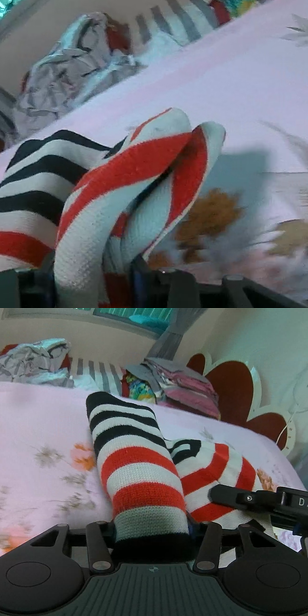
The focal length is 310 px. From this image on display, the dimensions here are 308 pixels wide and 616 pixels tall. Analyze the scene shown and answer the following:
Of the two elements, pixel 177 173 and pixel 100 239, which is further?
pixel 177 173

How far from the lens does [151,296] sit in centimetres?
9.0

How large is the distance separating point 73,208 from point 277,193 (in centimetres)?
17.0

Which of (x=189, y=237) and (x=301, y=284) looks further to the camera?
(x=189, y=237)

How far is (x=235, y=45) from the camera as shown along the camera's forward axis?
37.7 centimetres

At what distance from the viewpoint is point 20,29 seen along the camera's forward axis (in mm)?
1652

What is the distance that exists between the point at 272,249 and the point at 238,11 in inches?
35.64

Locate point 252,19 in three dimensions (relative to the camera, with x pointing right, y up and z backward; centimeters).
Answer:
(14.3, 18.5, -39.0)

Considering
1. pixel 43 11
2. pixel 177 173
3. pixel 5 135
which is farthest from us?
pixel 5 135

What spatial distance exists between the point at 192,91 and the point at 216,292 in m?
0.30

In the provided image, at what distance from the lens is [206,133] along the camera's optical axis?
0.14 meters

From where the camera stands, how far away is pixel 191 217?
24.7cm

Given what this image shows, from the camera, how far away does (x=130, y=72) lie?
100.0 cm

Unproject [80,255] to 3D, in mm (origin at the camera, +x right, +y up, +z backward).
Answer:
(-24, -35, -101)

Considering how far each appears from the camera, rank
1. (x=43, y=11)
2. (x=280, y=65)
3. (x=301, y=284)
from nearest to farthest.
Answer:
(x=301, y=284)
(x=280, y=65)
(x=43, y=11)

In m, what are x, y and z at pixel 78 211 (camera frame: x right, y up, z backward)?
(-0.027, -0.020, -0.107)

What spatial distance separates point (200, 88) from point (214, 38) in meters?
0.10

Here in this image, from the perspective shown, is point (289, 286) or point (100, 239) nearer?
point (100, 239)

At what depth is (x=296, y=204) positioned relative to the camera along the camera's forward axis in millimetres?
212

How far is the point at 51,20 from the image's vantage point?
5.389 feet

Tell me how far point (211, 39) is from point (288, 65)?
144 millimetres

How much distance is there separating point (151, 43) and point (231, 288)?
1.29 meters

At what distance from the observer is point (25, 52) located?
68.82 inches
